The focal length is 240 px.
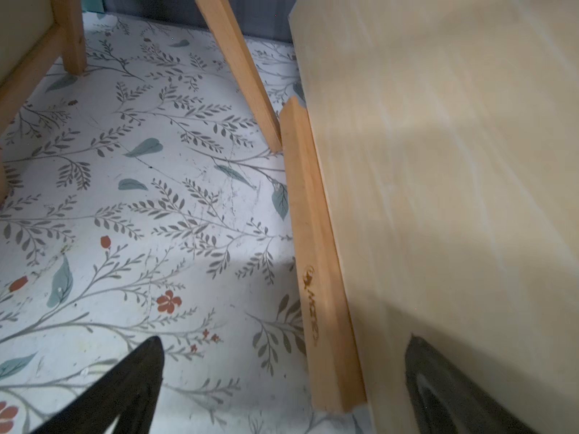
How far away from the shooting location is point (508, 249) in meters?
0.077

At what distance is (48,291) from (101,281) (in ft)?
0.097

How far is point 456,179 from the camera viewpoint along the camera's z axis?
92mm

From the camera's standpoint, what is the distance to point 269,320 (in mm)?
172

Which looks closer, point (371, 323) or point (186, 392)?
point (371, 323)

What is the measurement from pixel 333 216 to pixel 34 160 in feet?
0.809

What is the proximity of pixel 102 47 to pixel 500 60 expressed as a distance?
1.249 feet

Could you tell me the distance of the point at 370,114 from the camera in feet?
0.450

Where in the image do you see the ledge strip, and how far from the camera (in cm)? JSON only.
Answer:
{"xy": [312, 244], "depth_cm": 14.0}

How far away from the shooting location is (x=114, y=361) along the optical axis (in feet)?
0.473

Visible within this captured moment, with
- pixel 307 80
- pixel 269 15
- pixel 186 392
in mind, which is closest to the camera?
pixel 186 392

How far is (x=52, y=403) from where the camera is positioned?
5.15 inches

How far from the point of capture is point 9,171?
0.623ft

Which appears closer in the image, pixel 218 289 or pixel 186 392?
pixel 186 392

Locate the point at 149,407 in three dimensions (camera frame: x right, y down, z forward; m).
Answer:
(-0.049, 0.062, 0.086)

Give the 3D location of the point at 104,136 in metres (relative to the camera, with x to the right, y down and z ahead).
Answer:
(-0.172, -0.070, 0.223)

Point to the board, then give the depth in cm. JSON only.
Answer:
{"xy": [477, 188], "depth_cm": 8.6}

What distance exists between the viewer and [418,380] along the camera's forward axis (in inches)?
3.46

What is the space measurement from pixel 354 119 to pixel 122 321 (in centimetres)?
18.8
